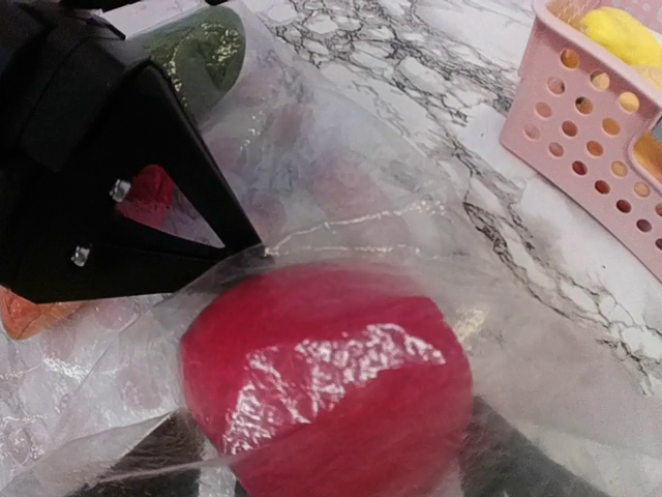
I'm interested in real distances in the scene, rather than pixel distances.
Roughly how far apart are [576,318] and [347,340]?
0.397 ft

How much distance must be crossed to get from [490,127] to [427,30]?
10.8cm

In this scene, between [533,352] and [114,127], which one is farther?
[533,352]

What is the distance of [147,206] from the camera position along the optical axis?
14.6cm

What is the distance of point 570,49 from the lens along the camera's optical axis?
3.91 inches

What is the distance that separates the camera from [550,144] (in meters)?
0.143

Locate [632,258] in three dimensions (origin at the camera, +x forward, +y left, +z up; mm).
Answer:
(140, -164, -7)

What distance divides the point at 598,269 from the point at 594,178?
0.146ft

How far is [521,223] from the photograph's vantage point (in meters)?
0.153

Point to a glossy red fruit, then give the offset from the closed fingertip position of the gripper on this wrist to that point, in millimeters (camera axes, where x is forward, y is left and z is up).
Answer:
[329,381], offset (-19, 1, 21)

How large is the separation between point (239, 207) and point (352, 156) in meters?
0.091

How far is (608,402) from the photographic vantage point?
0.112 m

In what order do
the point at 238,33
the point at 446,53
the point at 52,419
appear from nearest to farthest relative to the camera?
1. the point at 52,419
2. the point at 238,33
3. the point at 446,53

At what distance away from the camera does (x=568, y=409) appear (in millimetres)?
114

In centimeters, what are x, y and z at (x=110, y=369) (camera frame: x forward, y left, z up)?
(13.2, 9.5, -5.5)

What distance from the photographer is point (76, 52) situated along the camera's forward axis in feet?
0.125

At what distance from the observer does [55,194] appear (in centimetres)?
6.1

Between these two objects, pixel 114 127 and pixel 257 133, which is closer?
pixel 114 127
